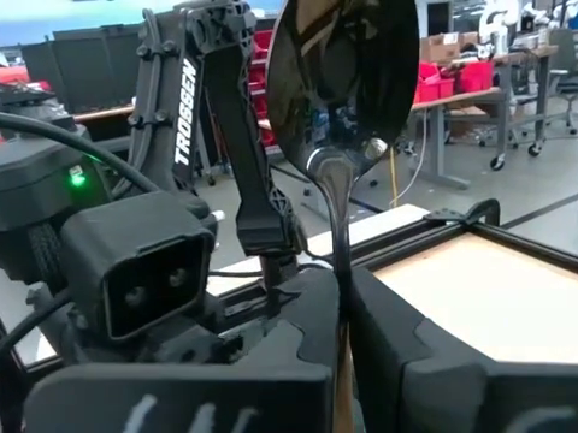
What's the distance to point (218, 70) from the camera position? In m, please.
Around 0.417 m.
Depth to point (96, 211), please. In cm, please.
Around 15.0 cm.
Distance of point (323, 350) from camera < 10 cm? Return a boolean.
True
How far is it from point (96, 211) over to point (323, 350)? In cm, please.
Around 12.1 cm.
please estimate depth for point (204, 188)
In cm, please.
Around 396.0 cm.
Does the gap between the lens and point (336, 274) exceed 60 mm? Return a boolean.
True
